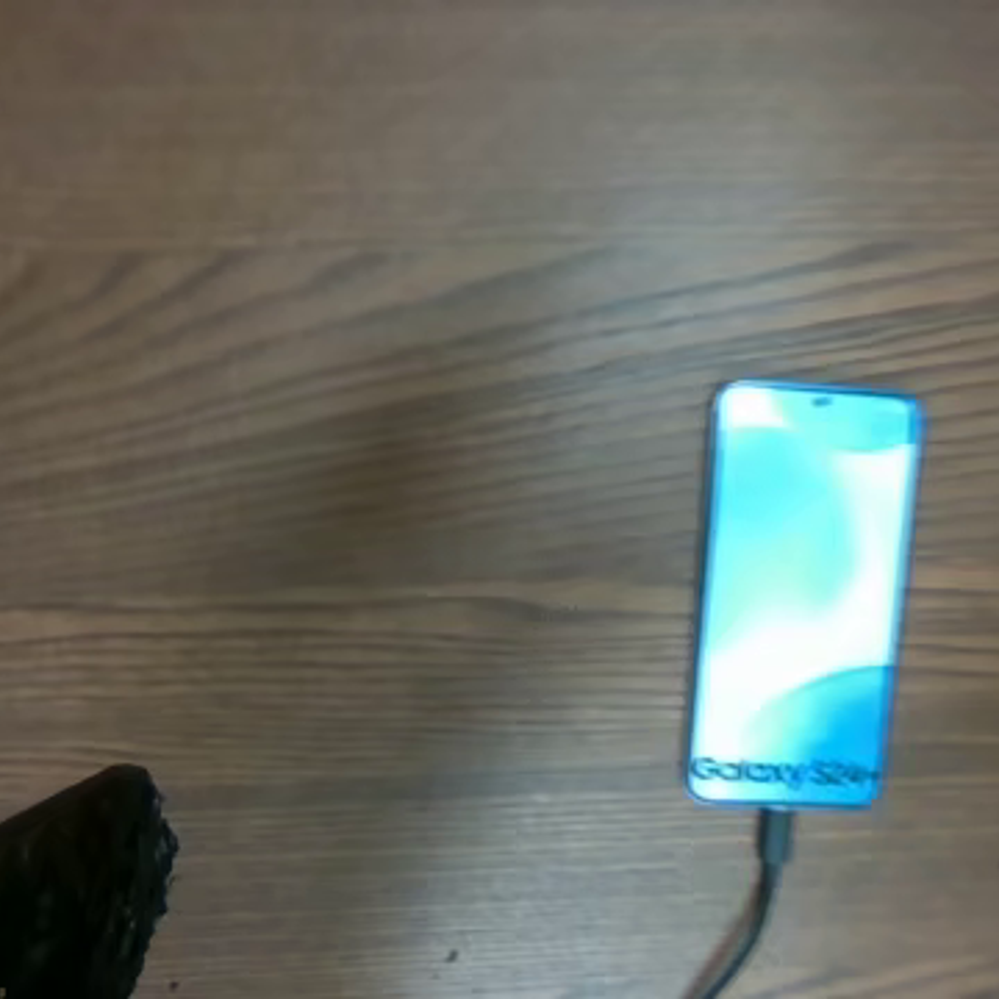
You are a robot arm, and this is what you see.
what is distance of the phone to the camera
325 mm.
How wide does the phone measure?
76 mm.
The phone — real length?
158 mm.
